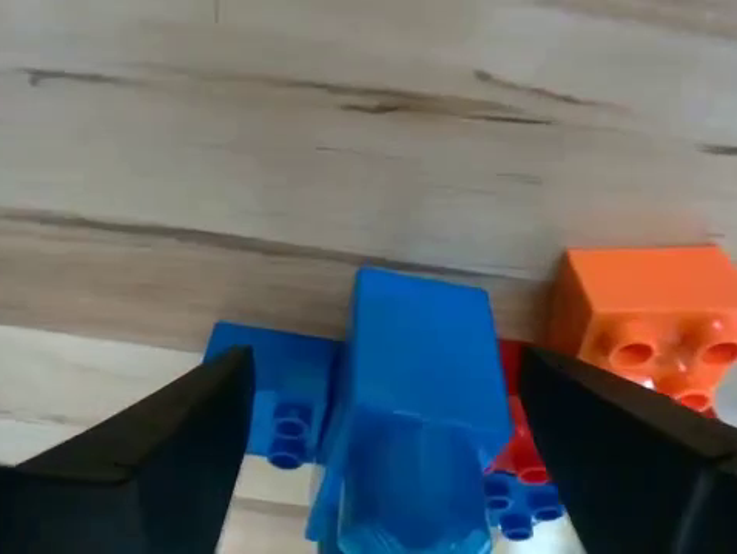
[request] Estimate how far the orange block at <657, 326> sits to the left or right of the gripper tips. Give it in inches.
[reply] right by 2.1in
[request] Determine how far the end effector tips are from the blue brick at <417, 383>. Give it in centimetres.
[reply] 1.5cm
